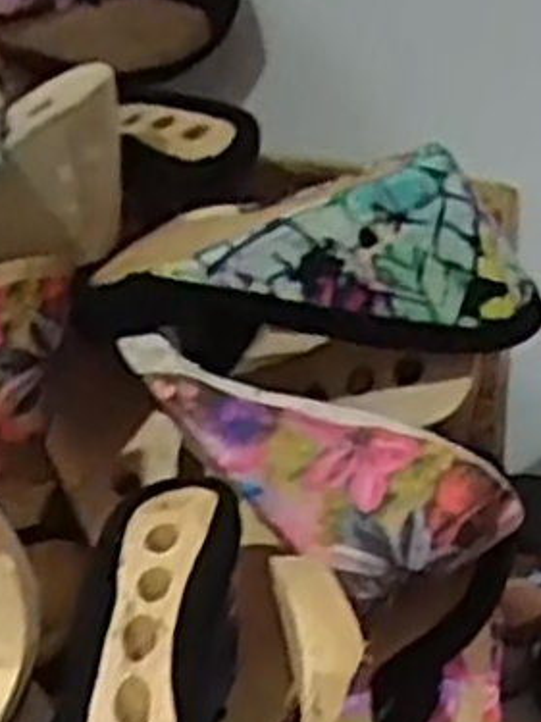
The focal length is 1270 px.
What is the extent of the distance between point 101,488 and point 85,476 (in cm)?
1.0

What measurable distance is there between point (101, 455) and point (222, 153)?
17.0 cm

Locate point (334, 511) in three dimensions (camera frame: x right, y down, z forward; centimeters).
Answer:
(2.8, 6.6, 56.0)

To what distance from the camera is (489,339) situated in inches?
23.53

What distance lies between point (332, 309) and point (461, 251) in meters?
0.065

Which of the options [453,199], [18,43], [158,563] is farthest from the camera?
[18,43]

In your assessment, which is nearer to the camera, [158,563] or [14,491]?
[158,563]

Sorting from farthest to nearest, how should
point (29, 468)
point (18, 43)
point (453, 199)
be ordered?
point (18, 43)
point (29, 468)
point (453, 199)

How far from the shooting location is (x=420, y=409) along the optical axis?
632 mm

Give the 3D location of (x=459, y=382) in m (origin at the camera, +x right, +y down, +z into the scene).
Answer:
(0.090, 0.011, 0.616)

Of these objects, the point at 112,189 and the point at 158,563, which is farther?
the point at 112,189

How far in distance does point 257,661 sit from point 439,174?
0.231 metres

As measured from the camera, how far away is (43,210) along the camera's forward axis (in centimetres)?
66.5

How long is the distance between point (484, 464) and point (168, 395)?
0.514 ft

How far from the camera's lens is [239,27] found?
2.679 feet

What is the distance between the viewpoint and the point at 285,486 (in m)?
0.578

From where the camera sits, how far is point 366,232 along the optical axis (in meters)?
0.591

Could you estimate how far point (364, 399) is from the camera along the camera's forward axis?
0.646 m

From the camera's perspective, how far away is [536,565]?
0.759 metres

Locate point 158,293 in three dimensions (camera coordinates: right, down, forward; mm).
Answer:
(-54, -32, 623)

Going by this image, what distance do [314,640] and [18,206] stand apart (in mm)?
291

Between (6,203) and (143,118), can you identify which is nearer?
(6,203)

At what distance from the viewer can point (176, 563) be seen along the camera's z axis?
1.704 feet
